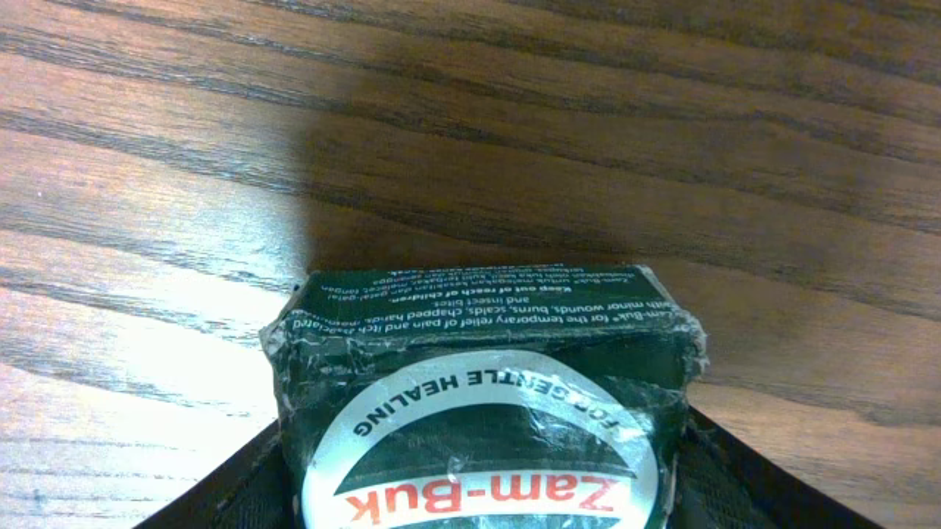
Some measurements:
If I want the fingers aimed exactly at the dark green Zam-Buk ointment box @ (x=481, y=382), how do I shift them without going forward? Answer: right 0.002 meters, up 0.029 meters
